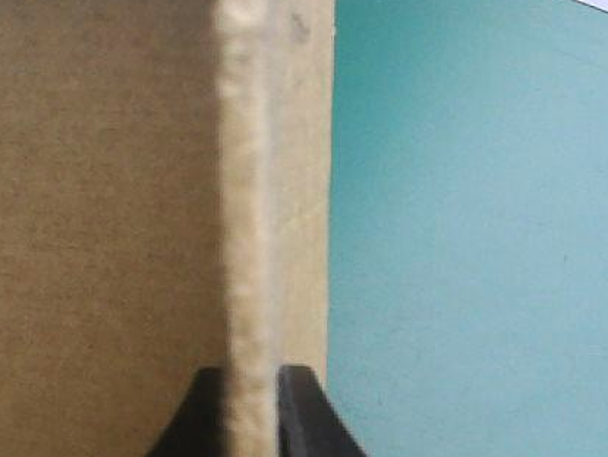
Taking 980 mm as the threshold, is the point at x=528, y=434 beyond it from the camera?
no
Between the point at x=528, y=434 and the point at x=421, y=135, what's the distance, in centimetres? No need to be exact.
22 cm
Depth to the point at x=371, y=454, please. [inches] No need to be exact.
17 in
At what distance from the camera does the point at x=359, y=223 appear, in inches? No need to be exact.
20 in
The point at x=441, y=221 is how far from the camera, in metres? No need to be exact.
0.51 m
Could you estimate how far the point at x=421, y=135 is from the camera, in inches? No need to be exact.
22 in
